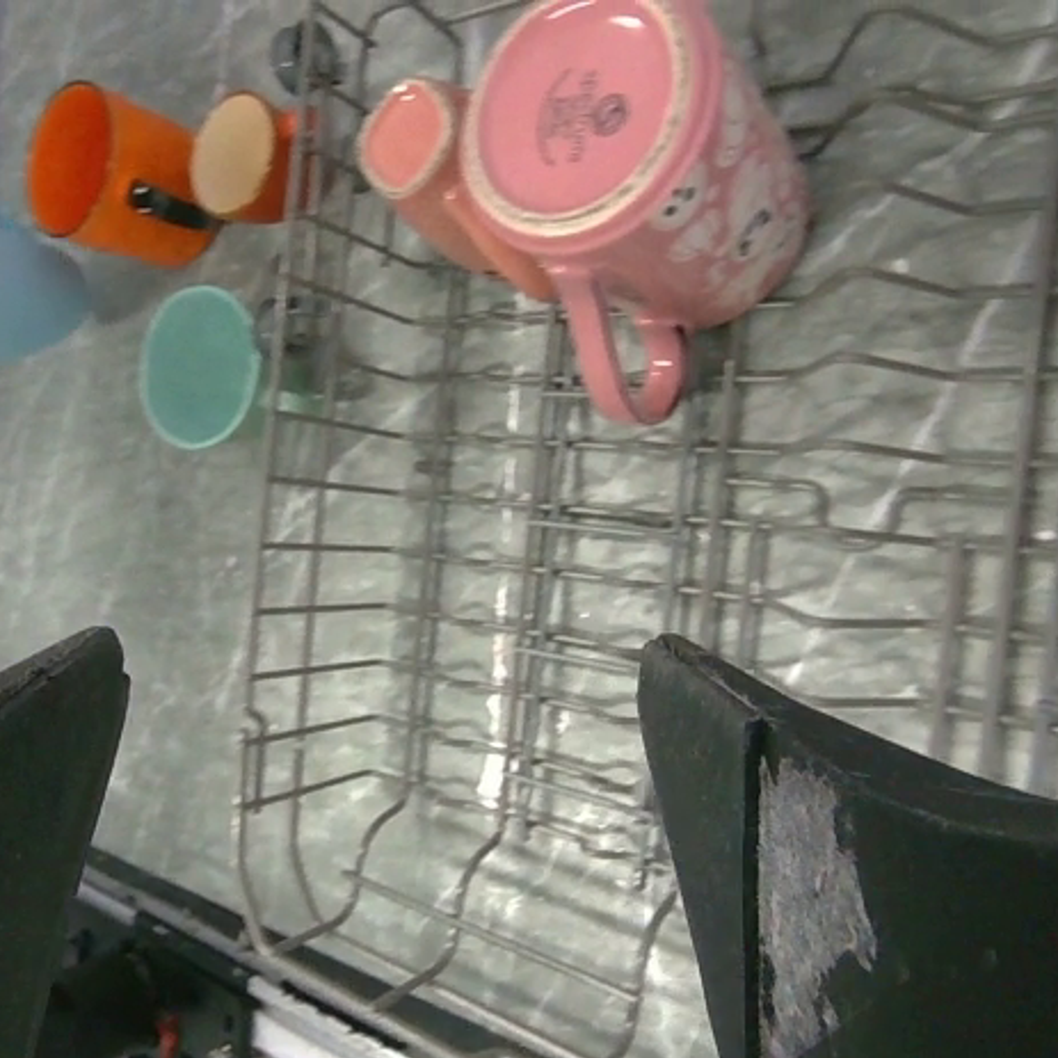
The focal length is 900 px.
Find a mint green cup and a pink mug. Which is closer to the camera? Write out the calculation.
Mint green cup: pixel (202, 371), depth ≈ 51.6 cm
Pink mug: pixel (629, 158), depth ≈ 25.9 cm
Depths: 25.9 < 51.6
Closer: pink mug
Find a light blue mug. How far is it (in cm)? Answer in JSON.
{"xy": [10, 291], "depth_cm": 52.9}
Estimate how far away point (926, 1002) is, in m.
0.070
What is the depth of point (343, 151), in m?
0.472
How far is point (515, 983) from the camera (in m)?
0.421
